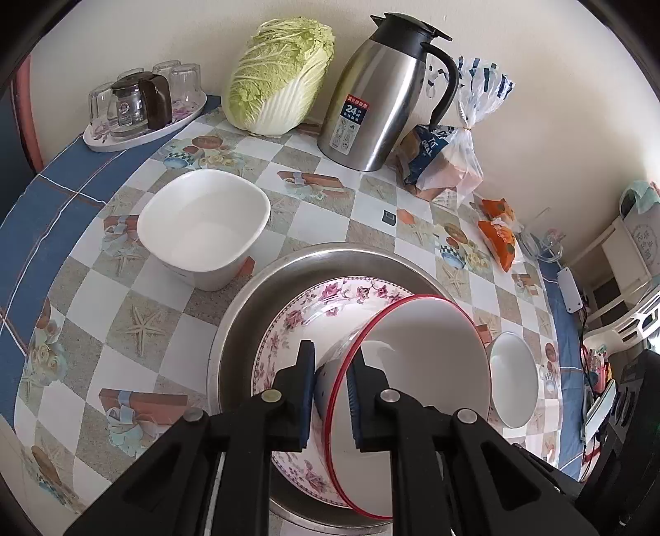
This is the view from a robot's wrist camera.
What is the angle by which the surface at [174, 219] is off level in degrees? 80
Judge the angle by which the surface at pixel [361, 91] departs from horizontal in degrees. 72
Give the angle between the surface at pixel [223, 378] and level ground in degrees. 34
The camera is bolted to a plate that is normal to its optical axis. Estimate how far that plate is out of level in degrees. 36
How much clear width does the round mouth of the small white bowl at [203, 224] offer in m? 0.11
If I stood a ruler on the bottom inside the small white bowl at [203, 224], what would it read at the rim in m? 0.06
